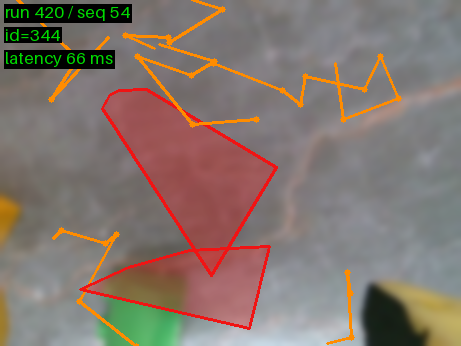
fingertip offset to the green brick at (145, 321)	left: 0 in / down: 2 in / forward: 2 in
